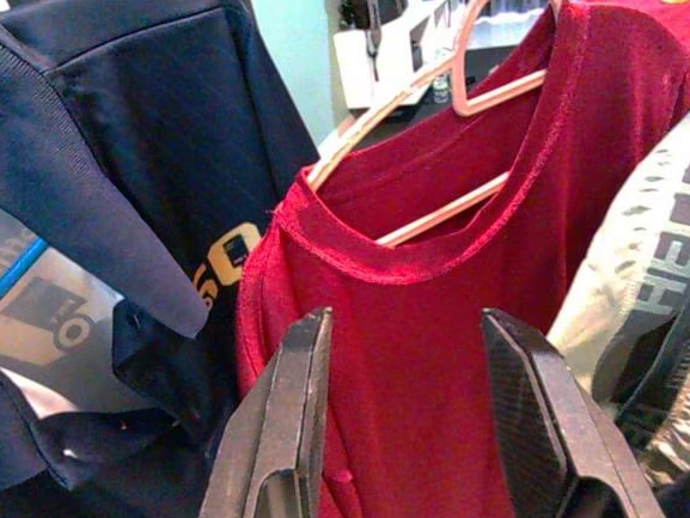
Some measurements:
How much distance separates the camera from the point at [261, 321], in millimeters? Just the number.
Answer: 248
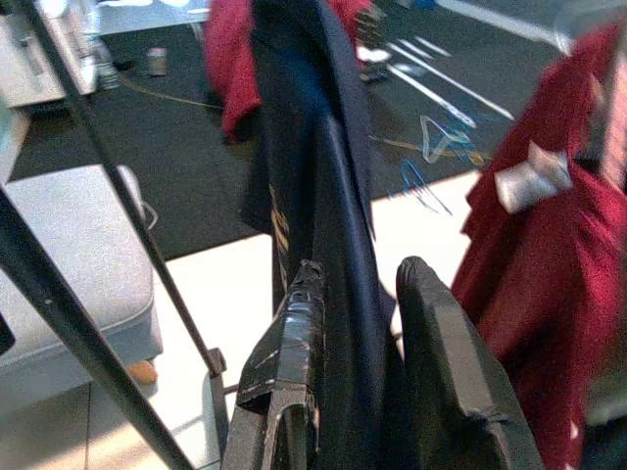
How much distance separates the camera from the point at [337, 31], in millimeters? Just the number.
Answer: 132
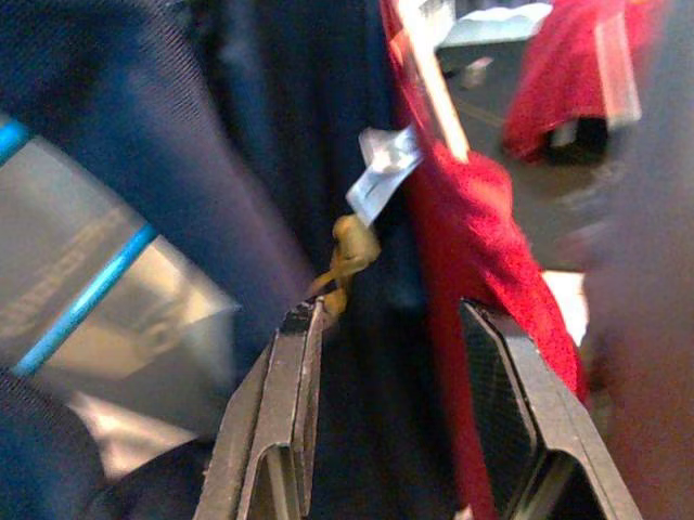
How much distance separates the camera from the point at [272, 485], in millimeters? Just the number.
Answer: 67
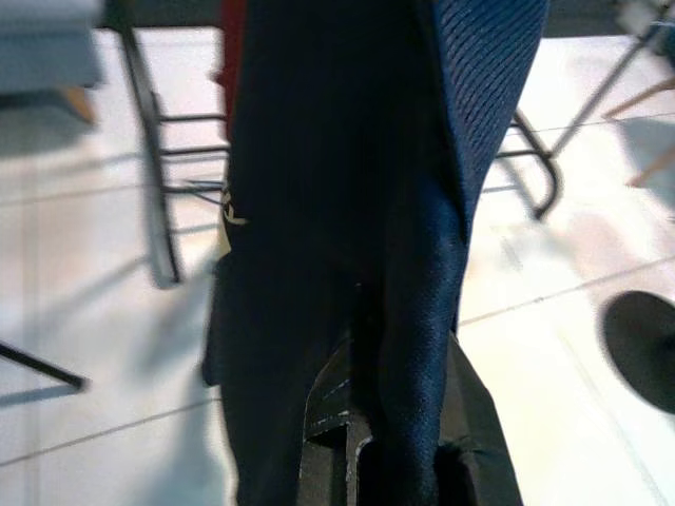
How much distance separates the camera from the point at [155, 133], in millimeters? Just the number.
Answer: 821
